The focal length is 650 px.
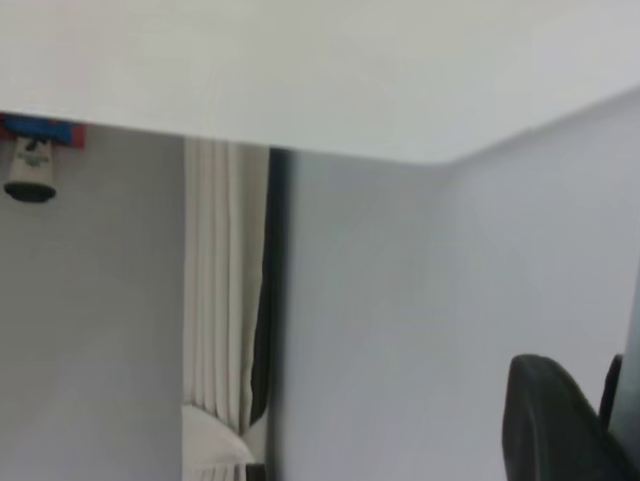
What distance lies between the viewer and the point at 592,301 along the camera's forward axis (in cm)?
47.1

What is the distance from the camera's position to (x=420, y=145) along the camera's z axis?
58.9 centimetres

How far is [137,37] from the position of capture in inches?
15.49

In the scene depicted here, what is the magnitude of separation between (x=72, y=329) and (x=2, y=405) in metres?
0.177

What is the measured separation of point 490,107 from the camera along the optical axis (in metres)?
0.480

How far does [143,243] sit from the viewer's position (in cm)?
130.5

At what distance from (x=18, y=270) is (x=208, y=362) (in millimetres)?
411

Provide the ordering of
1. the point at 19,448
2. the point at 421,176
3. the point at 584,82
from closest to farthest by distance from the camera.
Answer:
1. the point at 584,82
2. the point at 421,176
3. the point at 19,448

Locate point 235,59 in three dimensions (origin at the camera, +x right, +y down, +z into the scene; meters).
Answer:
(-0.054, -0.114, 0.417)

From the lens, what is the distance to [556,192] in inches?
20.24

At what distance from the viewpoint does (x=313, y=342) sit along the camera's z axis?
100.4 cm

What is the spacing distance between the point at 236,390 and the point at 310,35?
869mm

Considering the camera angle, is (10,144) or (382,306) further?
(10,144)

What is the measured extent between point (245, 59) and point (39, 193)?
0.976 m

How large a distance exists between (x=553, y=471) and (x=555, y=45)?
33.6 cm

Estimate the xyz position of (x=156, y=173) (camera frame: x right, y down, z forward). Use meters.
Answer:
(-0.330, -0.135, 1.329)

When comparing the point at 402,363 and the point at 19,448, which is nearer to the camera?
the point at 402,363

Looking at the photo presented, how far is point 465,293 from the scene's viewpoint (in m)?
0.624

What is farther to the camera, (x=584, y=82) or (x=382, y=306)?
(x=382, y=306)

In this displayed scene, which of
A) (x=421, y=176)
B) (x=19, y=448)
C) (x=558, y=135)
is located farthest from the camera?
(x=19, y=448)

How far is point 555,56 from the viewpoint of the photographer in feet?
1.267

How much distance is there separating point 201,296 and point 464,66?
838 millimetres

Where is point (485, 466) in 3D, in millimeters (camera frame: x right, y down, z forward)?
(149, 204, 583)
